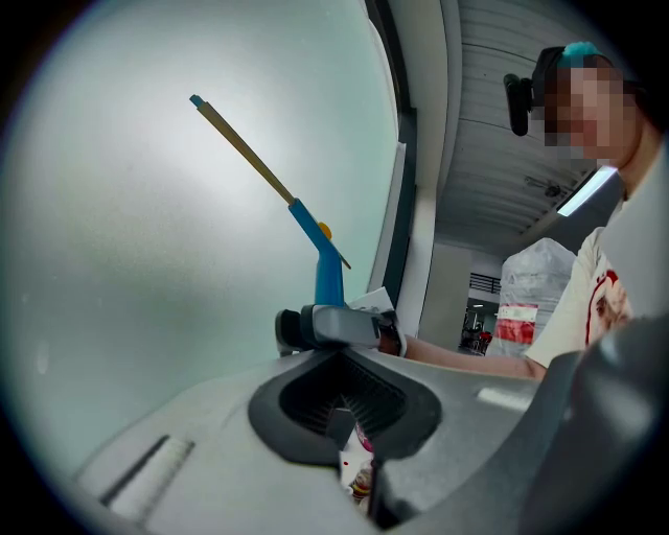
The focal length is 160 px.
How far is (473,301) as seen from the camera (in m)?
5.28

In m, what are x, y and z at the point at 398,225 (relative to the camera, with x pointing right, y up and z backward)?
(0.286, 0.203, -0.680)

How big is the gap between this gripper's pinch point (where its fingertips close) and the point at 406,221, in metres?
0.71

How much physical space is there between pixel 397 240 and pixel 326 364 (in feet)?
2.20

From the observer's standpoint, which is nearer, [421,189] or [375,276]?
[375,276]

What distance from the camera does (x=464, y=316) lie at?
46.72 inches

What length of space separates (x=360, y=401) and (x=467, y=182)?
250.9 centimetres

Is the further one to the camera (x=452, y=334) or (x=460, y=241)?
(x=460, y=241)

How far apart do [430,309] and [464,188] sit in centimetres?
171.8

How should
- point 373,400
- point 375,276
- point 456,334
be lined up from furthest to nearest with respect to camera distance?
point 456,334, point 375,276, point 373,400

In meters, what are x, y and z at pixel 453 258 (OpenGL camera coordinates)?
(1.153, 0.104, -1.345)

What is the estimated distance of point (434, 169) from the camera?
1337 millimetres

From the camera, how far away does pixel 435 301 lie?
1338mm

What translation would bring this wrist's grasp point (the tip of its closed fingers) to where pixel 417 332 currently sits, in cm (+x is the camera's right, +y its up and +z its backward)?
(75.9, -55.2, -122.2)

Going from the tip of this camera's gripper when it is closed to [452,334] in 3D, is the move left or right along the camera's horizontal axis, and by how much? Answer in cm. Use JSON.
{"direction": "right", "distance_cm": 105.5}

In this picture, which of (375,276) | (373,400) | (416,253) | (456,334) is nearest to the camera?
(373,400)

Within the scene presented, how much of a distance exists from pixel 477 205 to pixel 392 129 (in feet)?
6.96

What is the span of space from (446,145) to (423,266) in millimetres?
1238

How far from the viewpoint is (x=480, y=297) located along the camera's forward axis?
5.17m

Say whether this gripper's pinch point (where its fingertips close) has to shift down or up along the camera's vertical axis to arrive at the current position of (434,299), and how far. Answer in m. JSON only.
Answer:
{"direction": "down", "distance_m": 0.237}

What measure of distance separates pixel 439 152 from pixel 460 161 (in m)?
0.50

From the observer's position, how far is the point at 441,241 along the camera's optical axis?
2.65 meters

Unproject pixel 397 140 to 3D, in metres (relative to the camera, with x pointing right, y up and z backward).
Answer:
(0.368, 0.775, -0.753)

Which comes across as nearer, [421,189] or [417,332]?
[417,332]

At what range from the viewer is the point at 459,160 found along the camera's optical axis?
1.30 meters

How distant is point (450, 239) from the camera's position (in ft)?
8.36

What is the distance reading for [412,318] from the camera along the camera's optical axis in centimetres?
138.3
